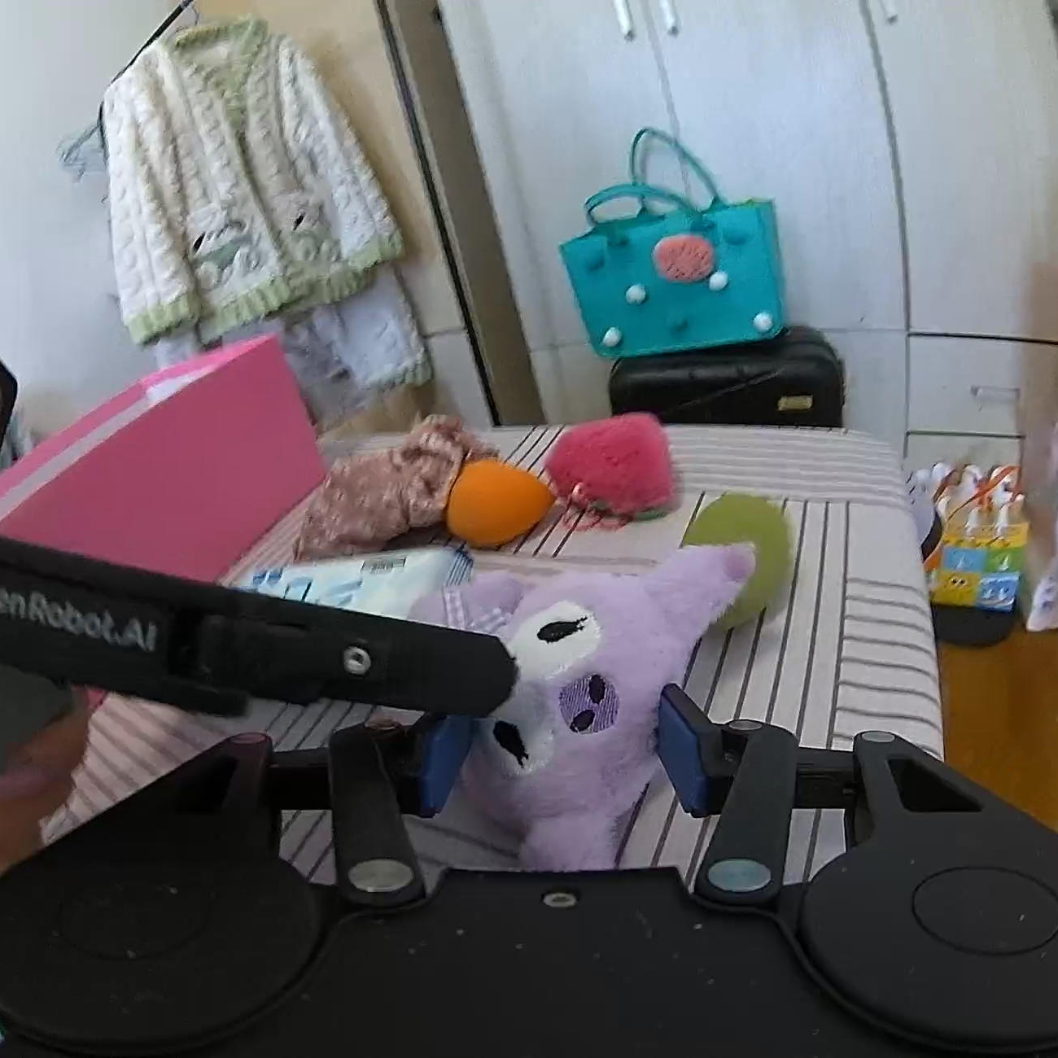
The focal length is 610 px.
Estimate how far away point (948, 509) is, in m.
0.928
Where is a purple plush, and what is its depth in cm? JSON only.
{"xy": [558, 766], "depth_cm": 14.0}
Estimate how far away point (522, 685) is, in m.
0.142
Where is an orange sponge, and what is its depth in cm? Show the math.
Pixel: (495, 501)
Endpoints: (453, 484), (533, 526)
Apparent size = √((533 − 453)² + (526 − 484)²) = 90 px
Physical size ≈ 4.1 cm
Distance from the camera = focal length × physical size ÷ apparent size = 610 × 4.1 ÷ 90 = 27.8 cm
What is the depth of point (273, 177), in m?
0.877
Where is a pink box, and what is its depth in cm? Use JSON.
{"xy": [179, 472], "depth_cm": 29.6}
